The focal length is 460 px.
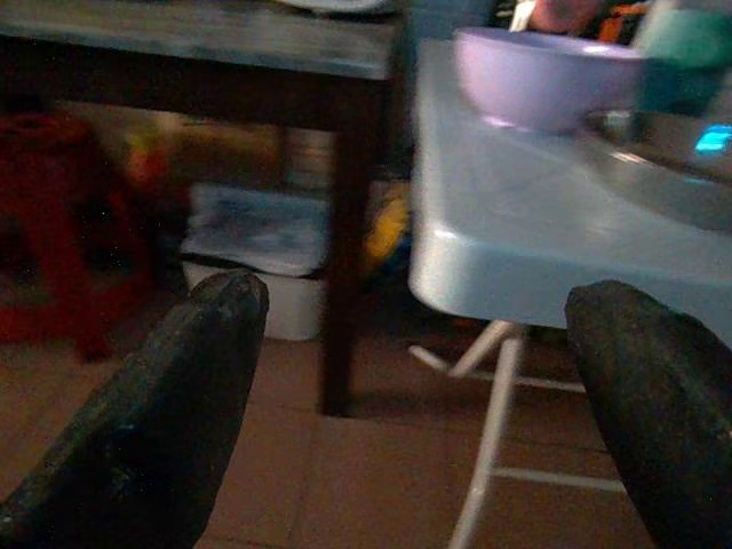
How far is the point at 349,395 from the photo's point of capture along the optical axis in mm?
943

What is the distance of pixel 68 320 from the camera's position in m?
0.964

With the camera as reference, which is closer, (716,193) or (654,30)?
(716,193)

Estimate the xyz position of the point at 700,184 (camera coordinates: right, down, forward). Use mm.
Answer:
(171, -41, 236)

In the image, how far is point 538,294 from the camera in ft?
0.716

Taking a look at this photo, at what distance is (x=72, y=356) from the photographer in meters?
1.033

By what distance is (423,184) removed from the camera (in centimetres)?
27.9

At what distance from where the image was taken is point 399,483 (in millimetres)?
868

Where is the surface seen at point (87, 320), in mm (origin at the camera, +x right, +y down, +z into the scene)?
(-590, 116, 980)

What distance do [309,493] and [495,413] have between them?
371 millimetres

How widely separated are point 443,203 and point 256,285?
169mm

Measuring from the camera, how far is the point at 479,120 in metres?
0.386

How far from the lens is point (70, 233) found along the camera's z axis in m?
0.898

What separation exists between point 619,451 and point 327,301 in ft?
2.428

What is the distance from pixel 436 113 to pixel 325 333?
21.04 inches

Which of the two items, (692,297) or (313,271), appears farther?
(313,271)

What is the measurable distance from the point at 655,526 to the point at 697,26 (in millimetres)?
432

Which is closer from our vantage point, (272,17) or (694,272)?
(694,272)

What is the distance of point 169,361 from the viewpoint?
6.5 centimetres

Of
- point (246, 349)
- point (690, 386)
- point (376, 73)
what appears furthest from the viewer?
point (376, 73)

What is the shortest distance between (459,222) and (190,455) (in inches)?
7.22

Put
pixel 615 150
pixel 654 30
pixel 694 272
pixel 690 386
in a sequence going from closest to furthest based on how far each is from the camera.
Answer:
pixel 690 386 < pixel 694 272 < pixel 615 150 < pixel 654 30

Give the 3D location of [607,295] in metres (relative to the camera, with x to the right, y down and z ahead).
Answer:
(0.046, 0.006, 0.087)
